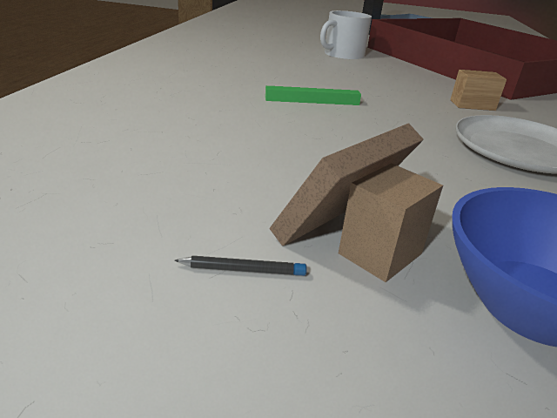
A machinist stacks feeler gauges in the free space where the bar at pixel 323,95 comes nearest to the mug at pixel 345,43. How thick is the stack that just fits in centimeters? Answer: 24.6 centimetres
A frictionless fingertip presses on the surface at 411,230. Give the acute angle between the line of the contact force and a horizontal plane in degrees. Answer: 0 deg
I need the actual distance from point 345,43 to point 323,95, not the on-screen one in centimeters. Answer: 28.4 centimetres
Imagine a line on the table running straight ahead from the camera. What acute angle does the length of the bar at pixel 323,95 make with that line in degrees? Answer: 83 deg
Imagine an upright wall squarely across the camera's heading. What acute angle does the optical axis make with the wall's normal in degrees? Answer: 32 deg
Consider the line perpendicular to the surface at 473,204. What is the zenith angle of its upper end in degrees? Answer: 72 deg
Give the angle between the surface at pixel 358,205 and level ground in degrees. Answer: 90 deg
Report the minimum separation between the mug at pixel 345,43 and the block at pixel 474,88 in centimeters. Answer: 24.6 centimetres
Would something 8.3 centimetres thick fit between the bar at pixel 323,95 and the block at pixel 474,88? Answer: Yep
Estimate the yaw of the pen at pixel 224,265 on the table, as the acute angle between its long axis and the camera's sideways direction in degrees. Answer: 1 deg
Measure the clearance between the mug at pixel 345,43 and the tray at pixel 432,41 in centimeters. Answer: 5.2 centimetres
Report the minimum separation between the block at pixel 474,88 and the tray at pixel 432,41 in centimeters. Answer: 5.7 centimetres
